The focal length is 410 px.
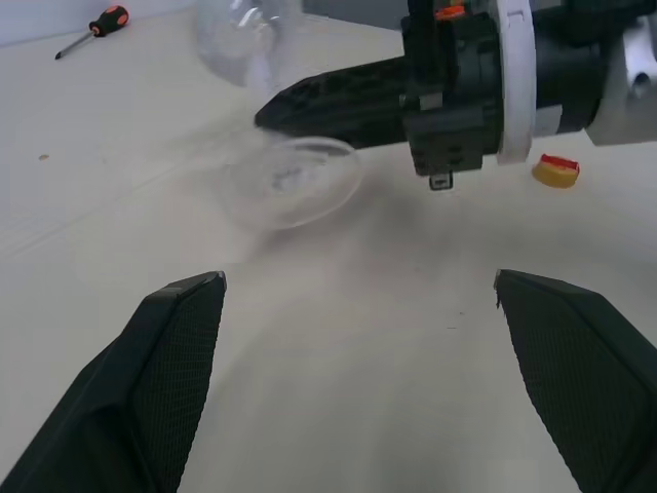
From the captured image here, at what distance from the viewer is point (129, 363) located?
0.06 metres

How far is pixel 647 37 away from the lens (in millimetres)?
140

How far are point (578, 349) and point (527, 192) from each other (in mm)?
266

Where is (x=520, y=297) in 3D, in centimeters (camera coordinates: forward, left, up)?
(9.2, -4.4, -1.1)

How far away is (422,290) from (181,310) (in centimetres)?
17.3

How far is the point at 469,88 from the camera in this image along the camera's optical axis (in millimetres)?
153

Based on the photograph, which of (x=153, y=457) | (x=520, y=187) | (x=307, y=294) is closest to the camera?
(x=153, y=457)

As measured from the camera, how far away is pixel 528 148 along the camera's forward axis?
0.551ft

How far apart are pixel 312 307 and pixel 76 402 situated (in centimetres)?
16.1

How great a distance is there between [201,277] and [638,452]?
88 mm

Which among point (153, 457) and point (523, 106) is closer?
point (153, 457)

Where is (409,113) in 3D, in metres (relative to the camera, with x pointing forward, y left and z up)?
(0.161, -0.032, 0.054)

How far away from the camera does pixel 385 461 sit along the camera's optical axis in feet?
0.51

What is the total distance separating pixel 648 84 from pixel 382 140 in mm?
98

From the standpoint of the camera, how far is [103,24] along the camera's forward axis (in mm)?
546

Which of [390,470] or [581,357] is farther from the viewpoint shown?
[390,470]

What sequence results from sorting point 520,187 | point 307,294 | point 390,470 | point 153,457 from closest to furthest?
point 153,457, point 390,470, point 307,294, point 520,187

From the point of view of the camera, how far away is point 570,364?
0.239 feet

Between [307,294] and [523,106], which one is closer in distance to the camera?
[523,106]

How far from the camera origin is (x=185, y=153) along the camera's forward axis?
1.089ft

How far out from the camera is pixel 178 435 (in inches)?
2.81

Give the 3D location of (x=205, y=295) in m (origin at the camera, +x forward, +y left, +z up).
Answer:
(0.089, 0.027, -0.011)

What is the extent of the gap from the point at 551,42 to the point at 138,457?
0.18 meters
